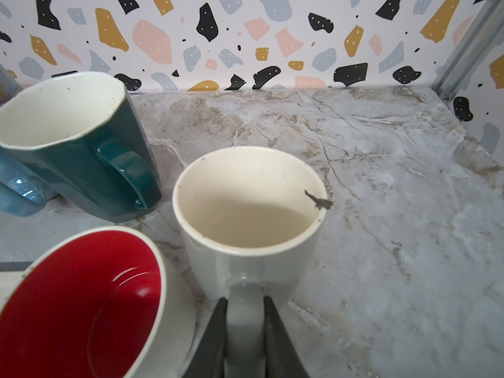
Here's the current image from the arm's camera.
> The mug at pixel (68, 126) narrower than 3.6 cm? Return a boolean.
False
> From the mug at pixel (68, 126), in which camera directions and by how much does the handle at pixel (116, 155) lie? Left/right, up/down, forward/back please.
Right 6.7 cm, then down 2.9 cm, then back 4.3 cm
